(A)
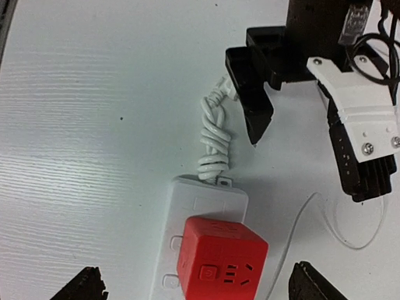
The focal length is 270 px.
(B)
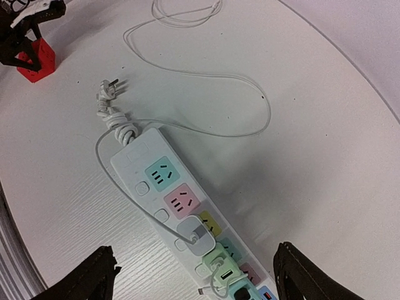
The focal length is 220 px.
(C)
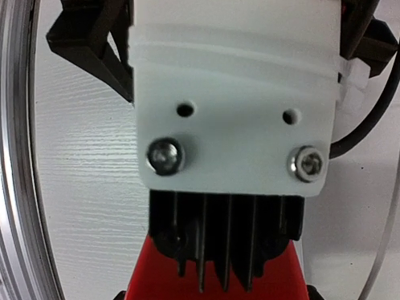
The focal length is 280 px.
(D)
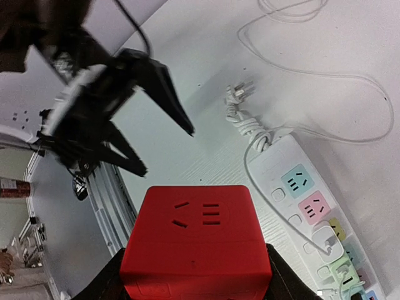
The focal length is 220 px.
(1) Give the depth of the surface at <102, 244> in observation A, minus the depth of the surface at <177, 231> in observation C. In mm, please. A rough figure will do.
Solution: 197 millimeters
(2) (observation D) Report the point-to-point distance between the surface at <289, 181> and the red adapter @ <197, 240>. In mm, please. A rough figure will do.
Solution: 217 millimeters
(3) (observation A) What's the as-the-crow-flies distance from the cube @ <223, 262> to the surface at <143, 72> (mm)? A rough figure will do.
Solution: 201 millimeters
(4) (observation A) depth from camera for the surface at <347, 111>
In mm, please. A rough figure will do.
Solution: 137 millimeters
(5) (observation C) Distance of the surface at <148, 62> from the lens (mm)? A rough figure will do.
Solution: 53 millimeters
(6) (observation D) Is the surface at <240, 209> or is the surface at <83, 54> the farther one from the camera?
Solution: the surface at <83, 54>
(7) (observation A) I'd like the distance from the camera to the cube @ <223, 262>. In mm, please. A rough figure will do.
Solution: 192 millimeters
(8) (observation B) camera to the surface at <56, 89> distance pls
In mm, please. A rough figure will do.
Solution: 340 millimeters
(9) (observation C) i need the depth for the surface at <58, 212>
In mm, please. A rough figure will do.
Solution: 239 millimeters
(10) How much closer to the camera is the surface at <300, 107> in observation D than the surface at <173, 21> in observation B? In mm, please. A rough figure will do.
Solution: 74 millimeters
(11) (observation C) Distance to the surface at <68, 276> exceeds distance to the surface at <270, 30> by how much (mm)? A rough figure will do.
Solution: 195 millimeters
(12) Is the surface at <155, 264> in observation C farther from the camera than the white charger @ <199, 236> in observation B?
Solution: nope
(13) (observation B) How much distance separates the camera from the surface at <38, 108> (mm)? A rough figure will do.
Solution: 332 millimeters
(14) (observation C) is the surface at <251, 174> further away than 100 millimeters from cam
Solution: nope
